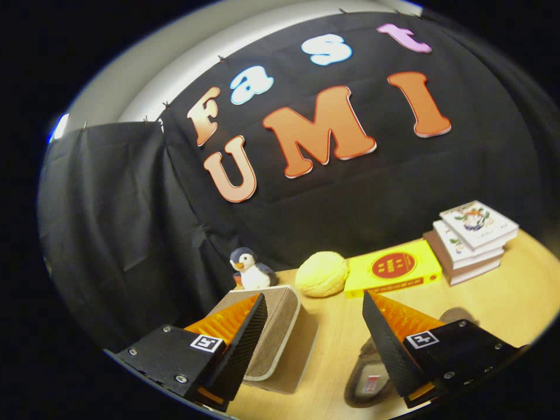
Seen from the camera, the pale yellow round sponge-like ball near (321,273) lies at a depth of 18 inches.
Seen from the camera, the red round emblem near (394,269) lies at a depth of 16 inches.
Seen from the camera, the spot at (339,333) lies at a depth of 13 inches.
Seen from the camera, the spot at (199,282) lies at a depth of 40 inches.
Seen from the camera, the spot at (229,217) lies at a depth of 39 inches.
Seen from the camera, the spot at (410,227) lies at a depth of 23 inches.
